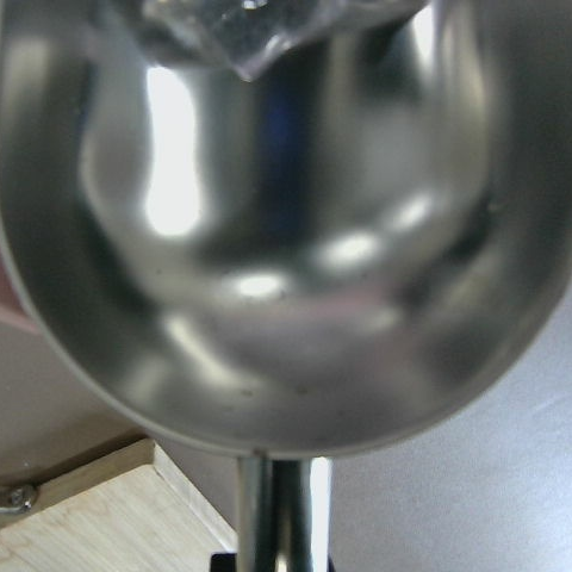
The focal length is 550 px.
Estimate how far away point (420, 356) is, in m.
0.101
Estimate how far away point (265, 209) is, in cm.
11.2
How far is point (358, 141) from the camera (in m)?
0.109
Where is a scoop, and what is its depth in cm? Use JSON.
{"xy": [288, 265], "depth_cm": 11.1}
